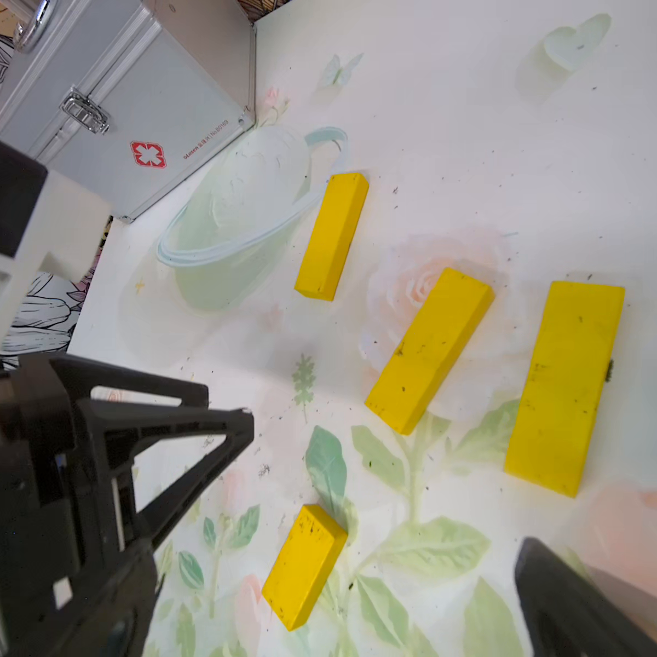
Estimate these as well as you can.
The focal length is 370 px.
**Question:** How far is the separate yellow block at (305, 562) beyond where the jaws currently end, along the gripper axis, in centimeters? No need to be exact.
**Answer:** 8 cm.

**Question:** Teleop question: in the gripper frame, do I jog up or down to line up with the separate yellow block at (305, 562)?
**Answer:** Down.

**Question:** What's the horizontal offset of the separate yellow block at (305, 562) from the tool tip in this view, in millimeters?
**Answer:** Left by 18 mm.

